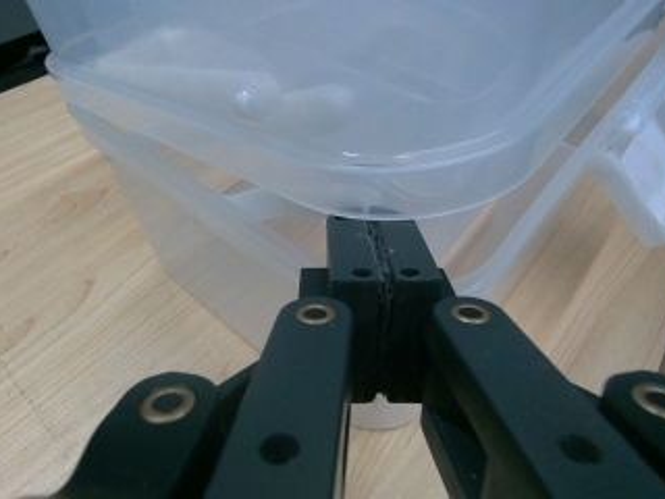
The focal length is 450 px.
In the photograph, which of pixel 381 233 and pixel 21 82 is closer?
pixel 381 233

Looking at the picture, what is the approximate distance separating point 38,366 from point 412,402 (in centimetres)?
19.9

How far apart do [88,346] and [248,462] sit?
20.4cm

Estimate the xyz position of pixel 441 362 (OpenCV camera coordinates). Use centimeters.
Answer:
(1.8, 1.8, 7.3)

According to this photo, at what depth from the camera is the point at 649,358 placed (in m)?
0.210

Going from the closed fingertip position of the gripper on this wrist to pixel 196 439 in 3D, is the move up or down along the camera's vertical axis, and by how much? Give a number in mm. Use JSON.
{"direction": "down", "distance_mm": 21}

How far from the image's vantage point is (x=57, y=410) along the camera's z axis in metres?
0.198

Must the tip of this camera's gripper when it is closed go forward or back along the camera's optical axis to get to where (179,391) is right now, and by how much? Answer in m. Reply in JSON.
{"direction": "back", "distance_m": 0.050}

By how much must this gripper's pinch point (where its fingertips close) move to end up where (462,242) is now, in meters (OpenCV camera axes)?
(0.065, -0.006, 0.150)

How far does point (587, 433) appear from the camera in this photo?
0.051m

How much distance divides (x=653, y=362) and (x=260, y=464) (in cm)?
22.7

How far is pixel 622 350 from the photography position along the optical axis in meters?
0.213

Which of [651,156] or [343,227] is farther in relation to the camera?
[651,156]

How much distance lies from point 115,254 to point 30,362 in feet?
0.230

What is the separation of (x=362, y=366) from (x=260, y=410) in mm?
35

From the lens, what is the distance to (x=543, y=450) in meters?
0.049

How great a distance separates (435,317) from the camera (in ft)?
0.250

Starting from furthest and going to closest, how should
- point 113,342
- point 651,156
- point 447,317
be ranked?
point 113,342, point 651,156, point 447,317

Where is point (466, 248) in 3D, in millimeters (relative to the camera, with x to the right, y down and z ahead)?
(77, -1, 258)

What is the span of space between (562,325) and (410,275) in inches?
6.67

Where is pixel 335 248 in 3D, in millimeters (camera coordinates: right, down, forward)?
(1, 0, 96)

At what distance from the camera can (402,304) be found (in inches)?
3.35

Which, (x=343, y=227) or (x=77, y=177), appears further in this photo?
(x=77, y=177)

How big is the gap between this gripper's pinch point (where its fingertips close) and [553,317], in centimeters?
15.6

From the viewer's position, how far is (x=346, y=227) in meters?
0.108

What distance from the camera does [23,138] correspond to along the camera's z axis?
33.6 cm

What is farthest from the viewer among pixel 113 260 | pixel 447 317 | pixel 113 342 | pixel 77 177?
pixel 77 177
